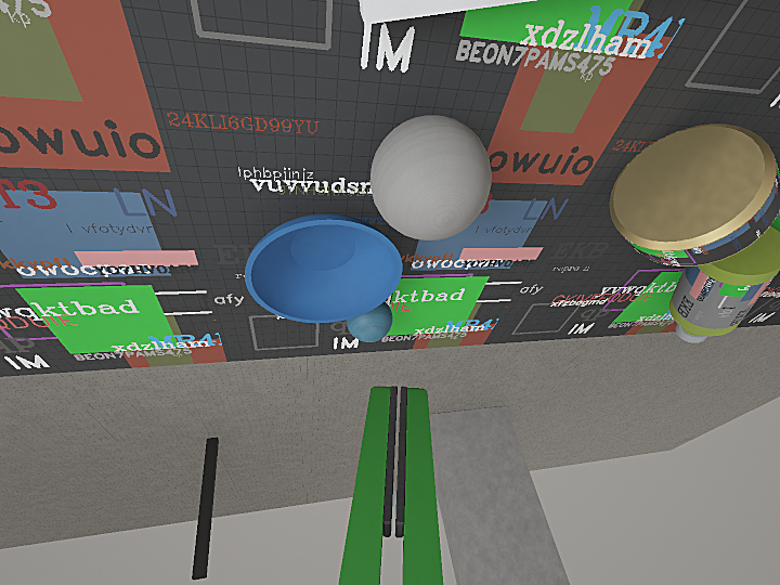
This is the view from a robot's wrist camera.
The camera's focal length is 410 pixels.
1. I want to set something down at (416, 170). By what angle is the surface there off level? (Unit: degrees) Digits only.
51
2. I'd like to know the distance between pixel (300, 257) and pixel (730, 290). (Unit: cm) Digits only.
35.6
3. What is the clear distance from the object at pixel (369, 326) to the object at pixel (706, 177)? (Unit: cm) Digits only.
17.6
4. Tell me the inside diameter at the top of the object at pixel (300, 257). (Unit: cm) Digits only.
9.8
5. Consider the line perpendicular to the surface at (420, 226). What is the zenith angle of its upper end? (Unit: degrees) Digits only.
23
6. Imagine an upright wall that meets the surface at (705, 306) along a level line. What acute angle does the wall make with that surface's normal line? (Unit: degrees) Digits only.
53
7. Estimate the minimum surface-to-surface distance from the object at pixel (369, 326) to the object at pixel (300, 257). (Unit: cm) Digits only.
0.7
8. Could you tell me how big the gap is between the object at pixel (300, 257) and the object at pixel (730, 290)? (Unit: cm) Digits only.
26.0
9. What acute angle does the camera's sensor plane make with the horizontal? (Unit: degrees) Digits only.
53
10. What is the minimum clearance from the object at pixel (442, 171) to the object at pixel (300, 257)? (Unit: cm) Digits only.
1.4
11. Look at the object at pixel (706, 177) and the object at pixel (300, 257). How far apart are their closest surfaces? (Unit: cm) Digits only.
14.6
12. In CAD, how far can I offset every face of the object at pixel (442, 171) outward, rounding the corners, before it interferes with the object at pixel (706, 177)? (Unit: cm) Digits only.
10.5
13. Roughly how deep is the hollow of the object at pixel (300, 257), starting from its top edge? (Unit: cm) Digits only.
2.9
